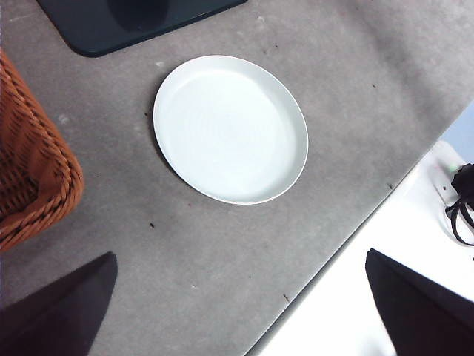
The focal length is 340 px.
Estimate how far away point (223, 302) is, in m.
0.34
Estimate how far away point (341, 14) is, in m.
0.55
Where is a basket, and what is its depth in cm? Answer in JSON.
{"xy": [41, 181], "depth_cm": 28.8}
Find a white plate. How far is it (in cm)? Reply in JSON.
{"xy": [231, 131], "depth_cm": 39.9}
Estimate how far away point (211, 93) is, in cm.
40.4
